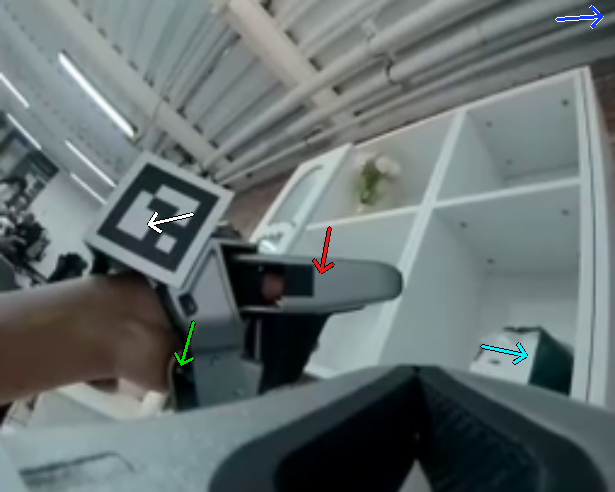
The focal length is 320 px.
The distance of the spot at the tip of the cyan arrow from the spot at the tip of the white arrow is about 328 mm.
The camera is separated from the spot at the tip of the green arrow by 191 mm.
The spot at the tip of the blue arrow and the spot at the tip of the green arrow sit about 1419 mm from each other.
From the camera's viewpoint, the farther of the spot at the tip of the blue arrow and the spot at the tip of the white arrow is the spot at the tip of the blue arrow.
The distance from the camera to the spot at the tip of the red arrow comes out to 202 mm.
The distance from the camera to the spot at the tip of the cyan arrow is 266 mm.
